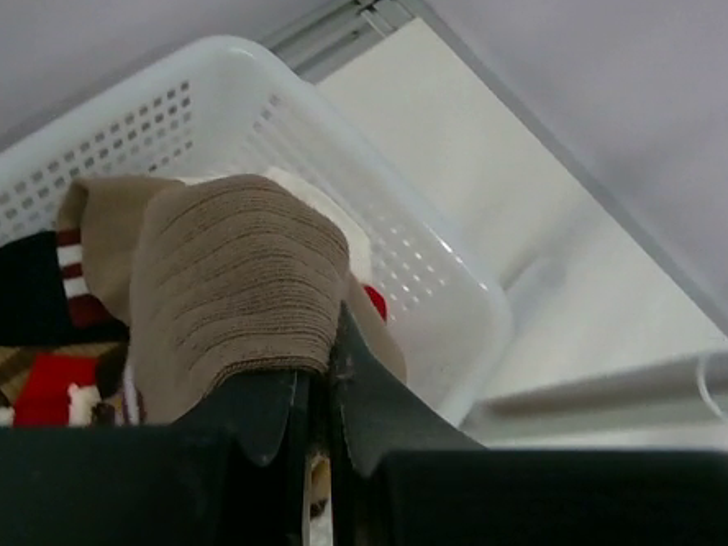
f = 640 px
[request] Depth estimate for point (36, 191), please. (in m)
[reply] It's about 0.335 m away.
[request] is point (679, 220) further away than 0.5 m from cam
[reply] yes
[request] Check whether the camera can see a white basket.
[reply] yes
